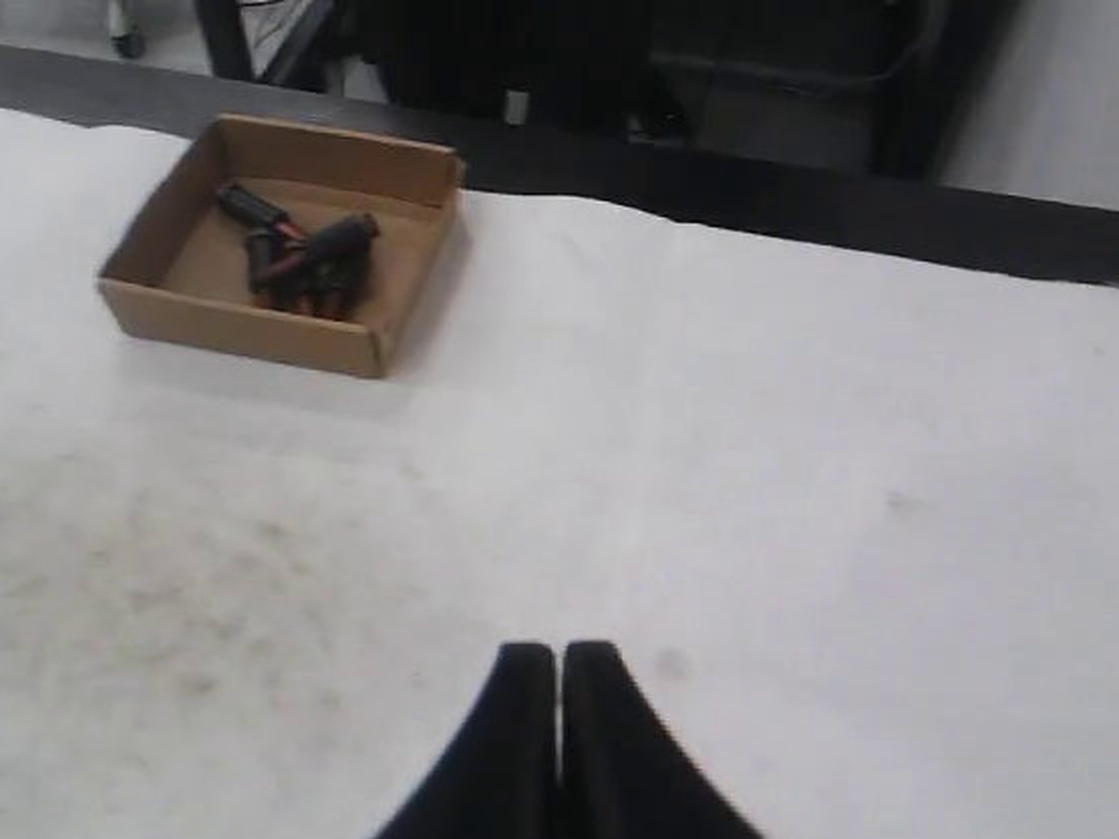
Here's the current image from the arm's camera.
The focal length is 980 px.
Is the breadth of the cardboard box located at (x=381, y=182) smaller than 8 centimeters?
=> Nope
